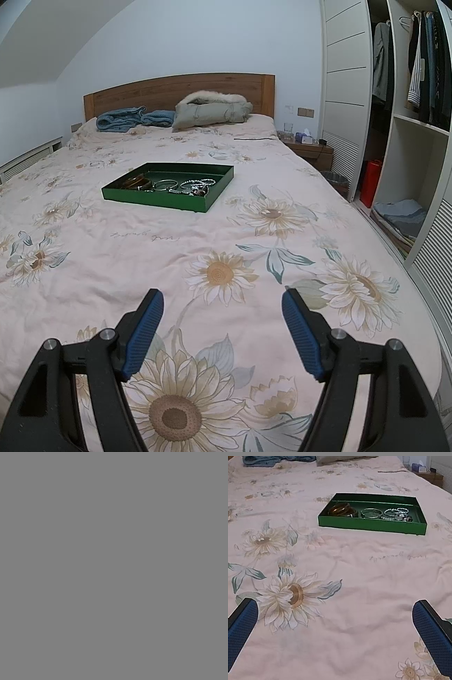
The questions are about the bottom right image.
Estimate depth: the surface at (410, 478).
Approximately 95.2 cm
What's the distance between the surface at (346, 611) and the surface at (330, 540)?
Approximately 20.9 cm
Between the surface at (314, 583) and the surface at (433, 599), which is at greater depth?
The surface at (314, 583)
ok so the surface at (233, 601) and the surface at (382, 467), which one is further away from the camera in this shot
The surface at (382, 467)
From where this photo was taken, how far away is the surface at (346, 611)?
Approximately 28.3 cm
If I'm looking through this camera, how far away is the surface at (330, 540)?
Approximately 43.8 cm
